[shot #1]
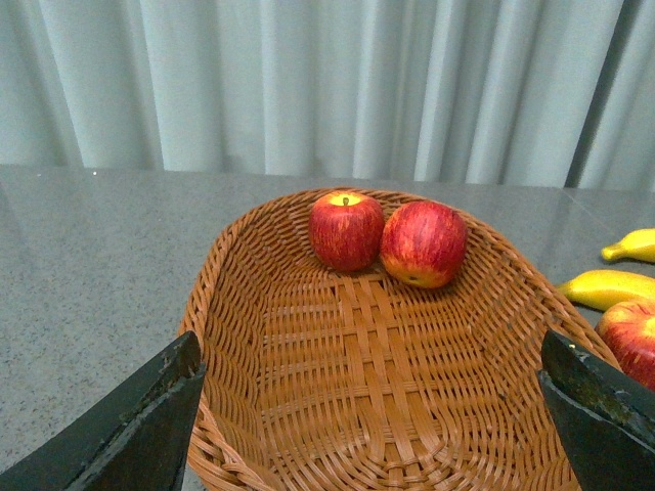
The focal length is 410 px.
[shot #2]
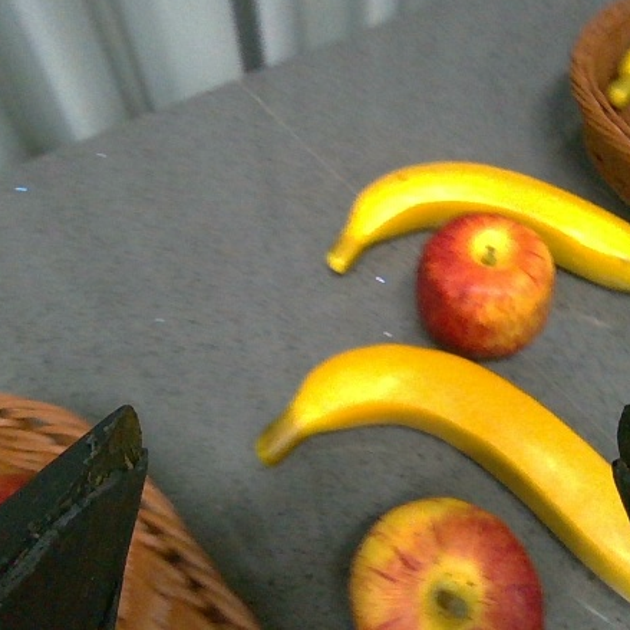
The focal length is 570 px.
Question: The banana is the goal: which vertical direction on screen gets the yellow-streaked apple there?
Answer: Up.

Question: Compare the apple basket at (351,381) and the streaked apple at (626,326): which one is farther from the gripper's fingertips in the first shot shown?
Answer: The streaked apple.

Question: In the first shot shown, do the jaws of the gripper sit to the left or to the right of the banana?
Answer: Left.

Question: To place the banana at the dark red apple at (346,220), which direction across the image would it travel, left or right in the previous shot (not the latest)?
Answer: Left.

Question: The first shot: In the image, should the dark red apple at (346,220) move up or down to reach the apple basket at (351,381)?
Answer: Down.

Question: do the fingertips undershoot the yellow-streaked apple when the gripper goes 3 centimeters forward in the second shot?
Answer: Yes.

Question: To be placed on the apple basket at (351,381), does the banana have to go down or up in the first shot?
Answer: Down.

